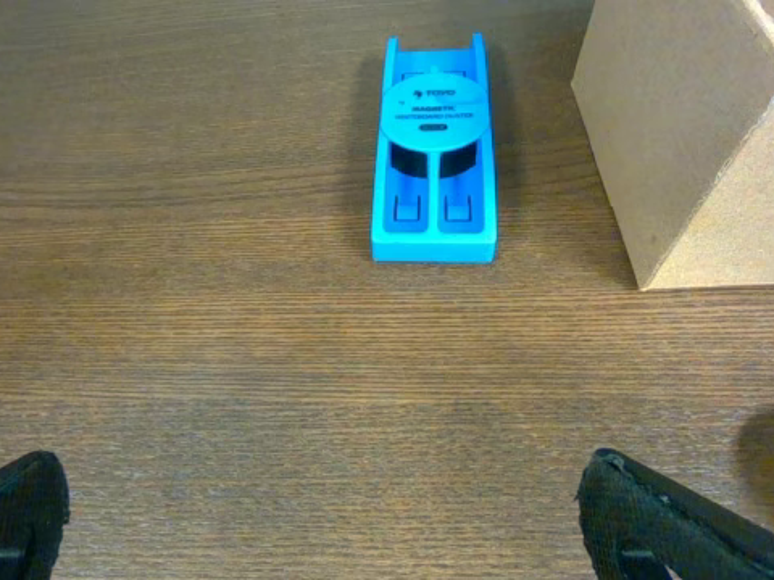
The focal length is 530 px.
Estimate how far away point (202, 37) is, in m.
0.356
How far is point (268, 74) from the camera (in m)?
0.325
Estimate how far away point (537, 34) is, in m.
0.308
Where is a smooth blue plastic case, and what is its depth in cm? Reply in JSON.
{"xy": [432, 216], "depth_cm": 22.2}
